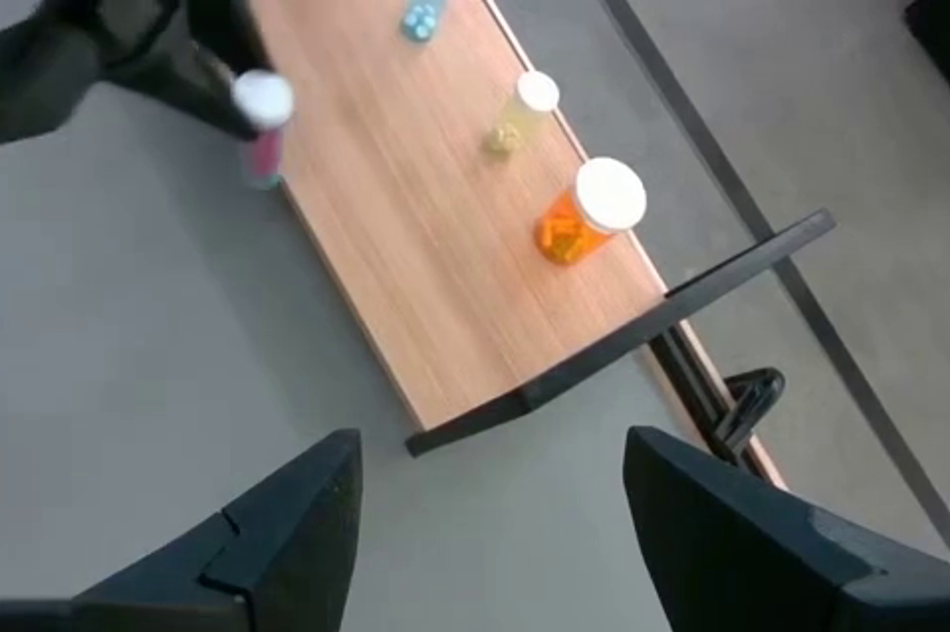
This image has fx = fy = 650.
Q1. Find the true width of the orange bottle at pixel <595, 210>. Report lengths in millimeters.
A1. 37 mm

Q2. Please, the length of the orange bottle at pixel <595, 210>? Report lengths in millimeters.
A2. 73 mm

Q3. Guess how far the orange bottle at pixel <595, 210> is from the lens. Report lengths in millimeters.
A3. 361 mm

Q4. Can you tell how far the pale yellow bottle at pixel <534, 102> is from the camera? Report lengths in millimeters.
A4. 373 mm

